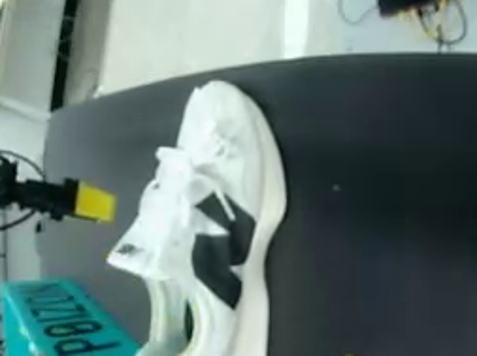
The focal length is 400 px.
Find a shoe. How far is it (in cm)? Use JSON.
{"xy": [213, 206], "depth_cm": 34.8}
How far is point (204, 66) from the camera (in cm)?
167.0
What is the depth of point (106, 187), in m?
0.68
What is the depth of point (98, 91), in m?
2.62
